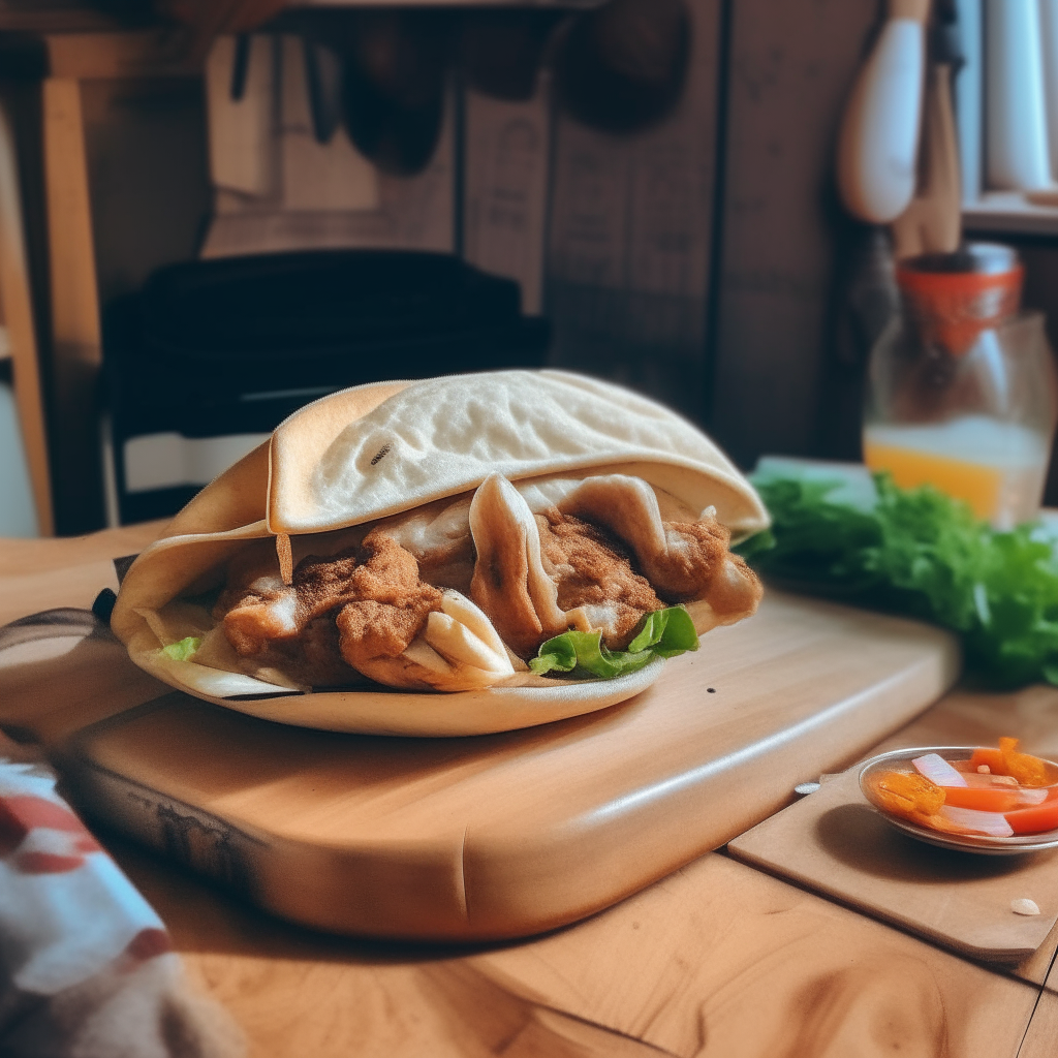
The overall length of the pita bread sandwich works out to 198 mm.
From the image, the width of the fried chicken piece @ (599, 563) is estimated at 51 mm.
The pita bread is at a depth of 577 mm.
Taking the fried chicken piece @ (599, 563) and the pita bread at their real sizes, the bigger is the pita bread.
